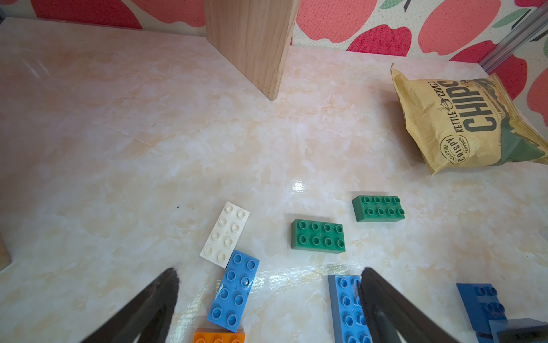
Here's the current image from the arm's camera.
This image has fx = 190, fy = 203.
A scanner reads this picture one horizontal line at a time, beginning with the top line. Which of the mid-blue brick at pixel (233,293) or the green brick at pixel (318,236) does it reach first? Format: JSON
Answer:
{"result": "the green brick"}
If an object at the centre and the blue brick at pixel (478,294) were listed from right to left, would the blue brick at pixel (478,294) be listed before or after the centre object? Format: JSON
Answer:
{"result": "before"}
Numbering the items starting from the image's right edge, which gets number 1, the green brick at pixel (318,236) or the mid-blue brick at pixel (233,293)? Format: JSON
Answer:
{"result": "the green brick"}
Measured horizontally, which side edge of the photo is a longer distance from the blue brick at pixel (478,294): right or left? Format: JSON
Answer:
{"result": "left"}
